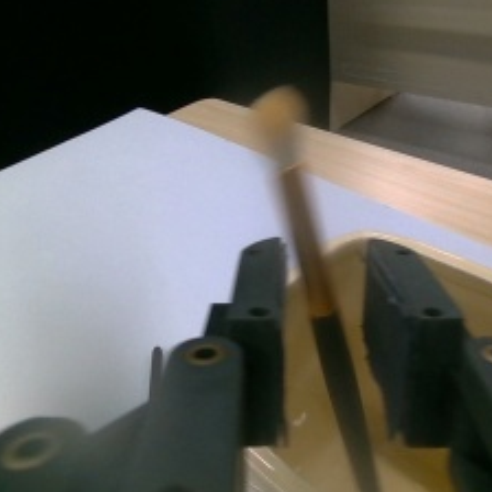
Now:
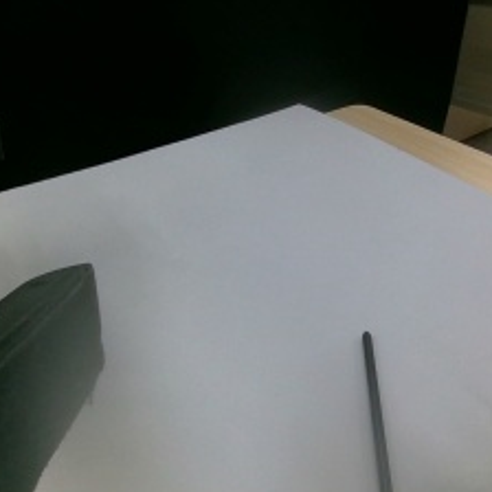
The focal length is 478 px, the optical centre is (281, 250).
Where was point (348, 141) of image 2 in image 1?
[180, 140]
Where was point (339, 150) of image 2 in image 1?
[170, 151]
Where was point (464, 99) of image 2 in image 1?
[352, 75]
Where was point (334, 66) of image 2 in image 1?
[199, 62]
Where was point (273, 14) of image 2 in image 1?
[117, 16]
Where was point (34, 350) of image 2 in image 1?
on the gripper
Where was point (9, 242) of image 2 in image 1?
out of view
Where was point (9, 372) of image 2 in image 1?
on the gripper
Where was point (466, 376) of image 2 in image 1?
hidden
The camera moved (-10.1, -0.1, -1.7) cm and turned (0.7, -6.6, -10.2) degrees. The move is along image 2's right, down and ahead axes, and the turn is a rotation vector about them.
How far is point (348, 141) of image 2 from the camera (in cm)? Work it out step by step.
Match in image 1: (180, 140)
Lens distortion: small
Corrected for the turn = (180, 140) rotated by (-0.7, 6.6, 10.2) degrees = (256, 137)
Disparity in x = 256 - 348 = -92 px
Pixels from centre = 256 - 281 = -25 px
Depth = (focal length * move right - pixels from centre * move ahead) / disparity = (478 * (-10.1) - (-25) * (-1.7)) / (-92) = (-4827.8 - 42.5) / (-92) = -4870.3 / (-92) = 52.9 cm
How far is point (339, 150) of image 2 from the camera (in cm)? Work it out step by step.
Match in image 1: (170, 151)
Lens distortion: small
Corrected for the turn = (170, 151) rotated by (-0.7, 6.6, 10.2) degrees = (245, 146)
Disparity in x = 245 - 339 = -94 px
Pixels from centre = 245 - 281 = -36 px
Depth = (focal length * move right - pixels from centre * move ahead) / disparity = (478 * (-10.1) - (-36) * (-1.7)) / (-94) = (-4827.8 - 61.2) / (-94) = -4889 / (-94) = 52.0 cm
